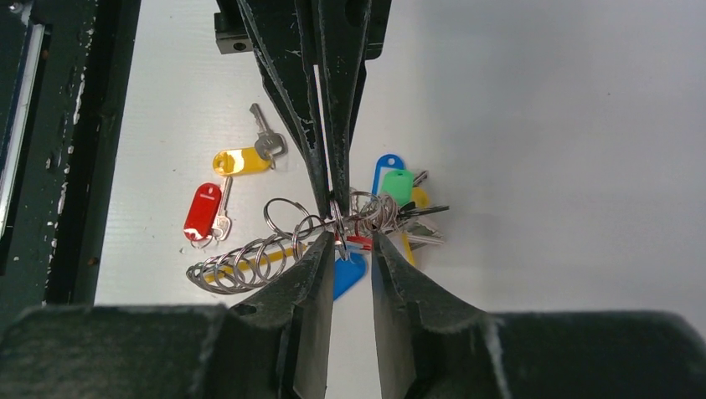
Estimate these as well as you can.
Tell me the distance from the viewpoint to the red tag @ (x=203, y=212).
29.3cm or so.
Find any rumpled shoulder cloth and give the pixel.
I'd need a view that shows the rumpled shoulder cloth, and this one doesn't.
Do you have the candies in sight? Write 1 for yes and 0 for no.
0
